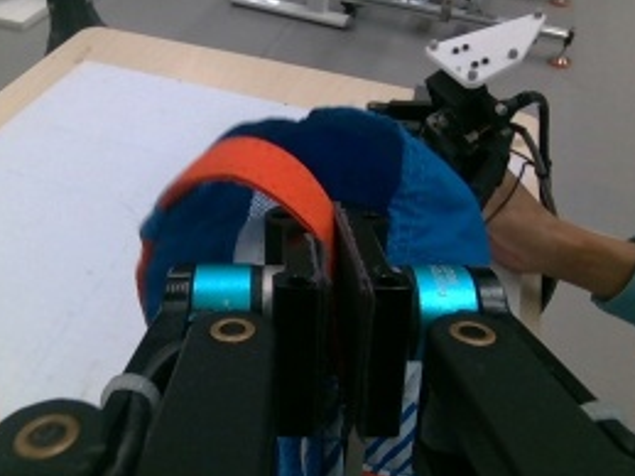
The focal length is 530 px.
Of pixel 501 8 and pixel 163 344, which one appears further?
pixel 501 8

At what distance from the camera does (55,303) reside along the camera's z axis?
1.229ft

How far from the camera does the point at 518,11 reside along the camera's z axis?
7.326 ft

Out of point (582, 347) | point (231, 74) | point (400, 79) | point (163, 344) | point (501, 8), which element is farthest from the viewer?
point (501, 8)

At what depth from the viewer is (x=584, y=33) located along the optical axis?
2164 mm

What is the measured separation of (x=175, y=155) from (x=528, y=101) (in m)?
0.31

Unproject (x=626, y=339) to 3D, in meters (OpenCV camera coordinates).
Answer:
(0.679, 0.224, 1.243)

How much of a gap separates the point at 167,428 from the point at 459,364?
35 millimetres

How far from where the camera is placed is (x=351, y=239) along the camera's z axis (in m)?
0.10

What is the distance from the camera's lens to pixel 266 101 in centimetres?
56.5

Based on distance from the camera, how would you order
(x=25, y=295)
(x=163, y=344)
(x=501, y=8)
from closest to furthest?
(x=163, y=344) → (x=25, y=295) → (x=501, y=8)

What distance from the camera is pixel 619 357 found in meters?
1.21

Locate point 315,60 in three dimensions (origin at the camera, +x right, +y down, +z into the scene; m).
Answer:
(-0.012, -0.626, 1.859)

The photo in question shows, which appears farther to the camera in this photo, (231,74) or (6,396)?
(231,74)

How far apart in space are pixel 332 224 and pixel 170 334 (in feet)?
0.14

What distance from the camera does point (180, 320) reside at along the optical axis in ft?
0.27

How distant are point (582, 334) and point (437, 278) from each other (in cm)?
130.6

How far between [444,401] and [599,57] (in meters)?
2.32

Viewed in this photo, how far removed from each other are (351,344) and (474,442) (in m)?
0.03

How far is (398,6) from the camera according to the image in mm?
2046

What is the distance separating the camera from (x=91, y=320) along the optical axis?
1.208 feet

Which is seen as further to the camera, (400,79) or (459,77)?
(400,79)

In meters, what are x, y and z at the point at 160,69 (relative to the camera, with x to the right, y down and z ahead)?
(-0.190, -0.203, 0.623)
